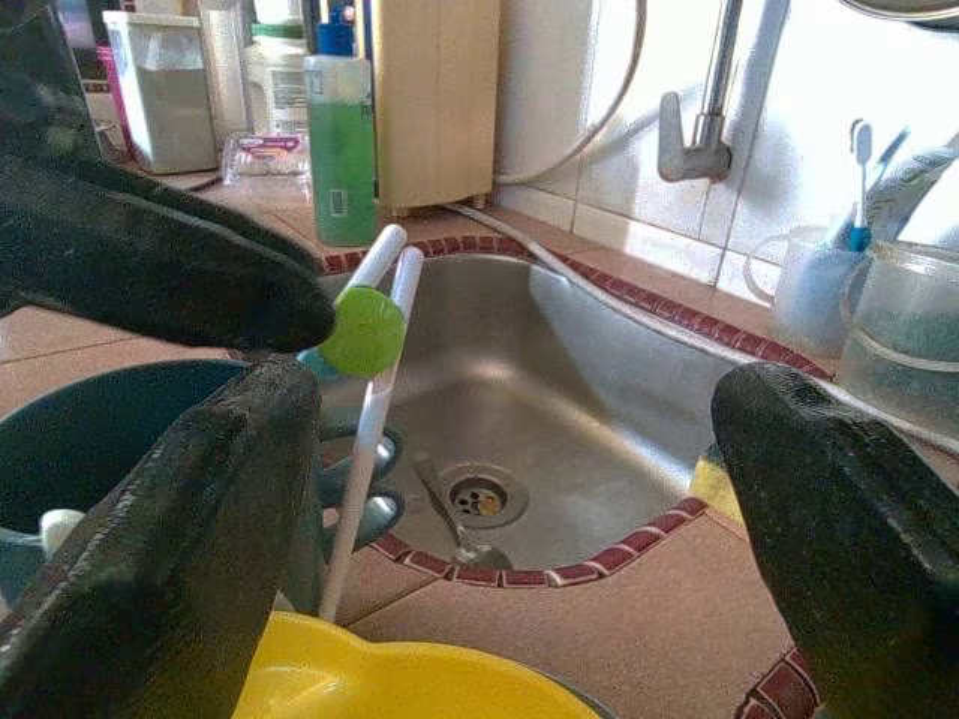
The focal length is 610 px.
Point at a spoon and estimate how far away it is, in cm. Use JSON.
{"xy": [477, 554], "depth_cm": 44.4}
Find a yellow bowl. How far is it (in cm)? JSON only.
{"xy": [315, 670], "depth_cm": 14.5}
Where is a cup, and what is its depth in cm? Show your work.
Location: (817, 270)
Endpoints: (785, 343), (812, 226)
Span in pixels = √((812 - 785)² + (343 - 226)²) = 120 px
Physical span ≈ 8.5 cm
Depth = focal length × physical span / span in pixels = 610 × 8.5 / 120 = 43.2 cm
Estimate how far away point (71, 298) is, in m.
0.122
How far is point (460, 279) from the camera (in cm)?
63.1
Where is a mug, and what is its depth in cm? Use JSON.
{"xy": [71, 442], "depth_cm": 17.7}
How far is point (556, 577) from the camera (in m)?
0.243
